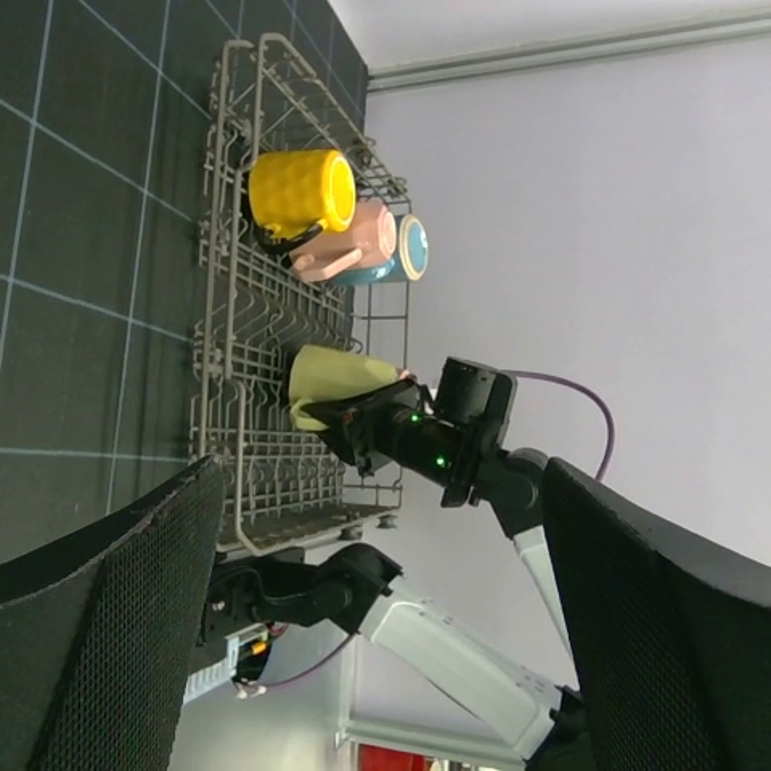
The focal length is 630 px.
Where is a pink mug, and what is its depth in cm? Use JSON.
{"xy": [367, 244], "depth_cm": 69.9}
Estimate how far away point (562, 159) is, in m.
0.934
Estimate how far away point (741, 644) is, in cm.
6.0
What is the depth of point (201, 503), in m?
0.121
